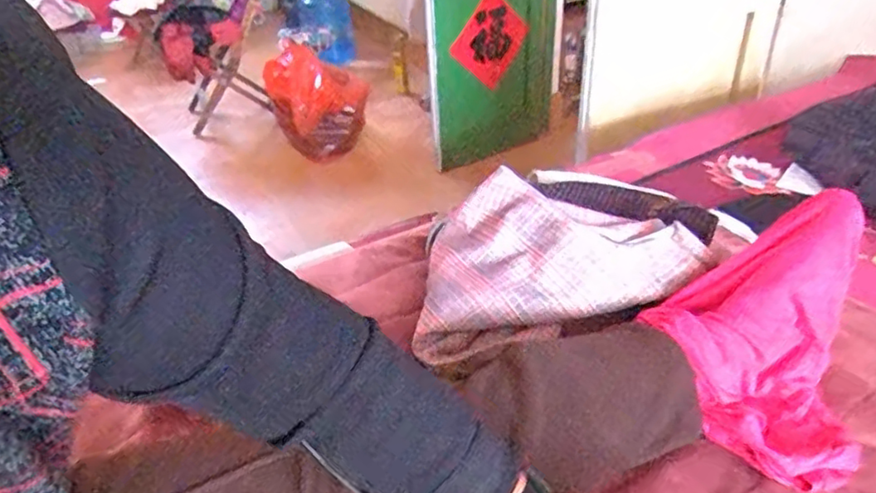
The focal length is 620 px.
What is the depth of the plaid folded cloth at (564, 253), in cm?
73.1
